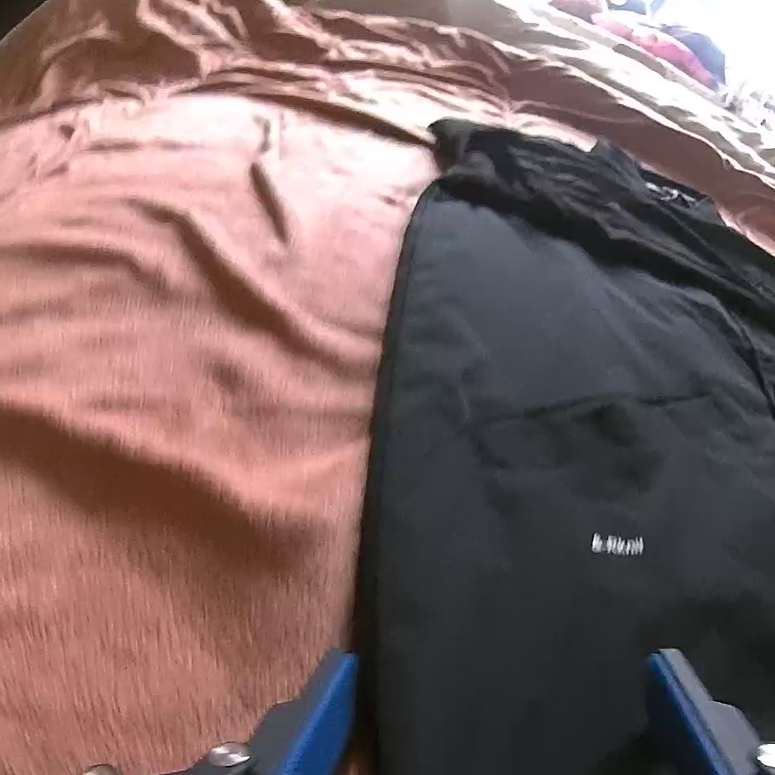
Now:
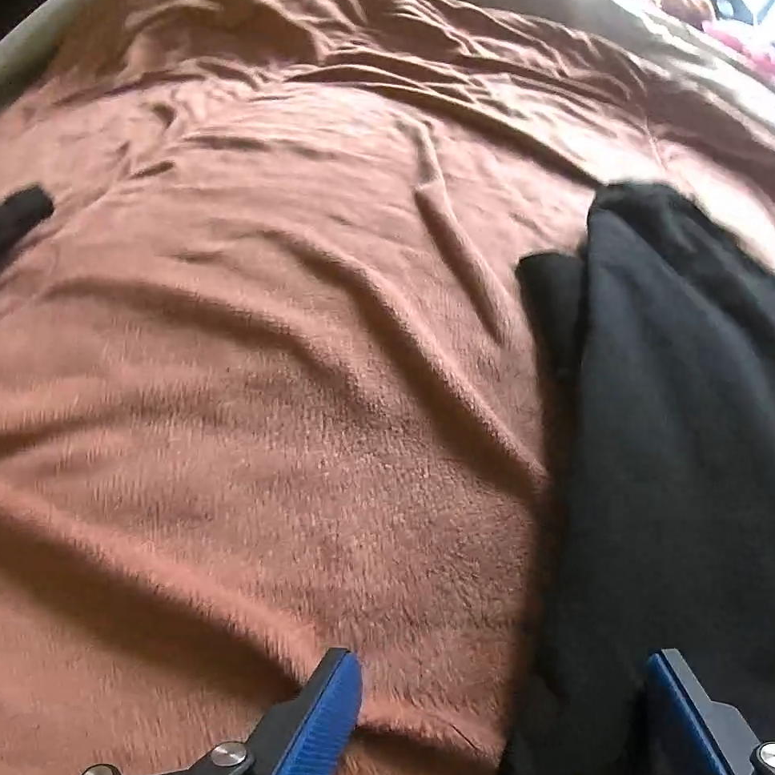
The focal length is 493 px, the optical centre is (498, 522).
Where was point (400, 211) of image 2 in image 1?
[235, 175]
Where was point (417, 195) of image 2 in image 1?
[252, 164]
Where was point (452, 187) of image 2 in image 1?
[285, 156]
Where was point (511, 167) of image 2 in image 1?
[347, 138]
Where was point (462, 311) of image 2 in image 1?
[263, 230]
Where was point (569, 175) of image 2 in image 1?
[403, 140]
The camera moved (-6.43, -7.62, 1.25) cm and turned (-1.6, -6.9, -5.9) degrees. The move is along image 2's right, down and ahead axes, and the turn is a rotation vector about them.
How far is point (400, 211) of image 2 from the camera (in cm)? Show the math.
In image 1: (235, 175)
Lens distortion: too large to triangulate
Estimated depth ≈ 21.8 cm
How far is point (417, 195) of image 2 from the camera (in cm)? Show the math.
In image 1: (252, 164)
Lens distortion: too large to triangulate
Estimated depth ≈ 23.2 cm
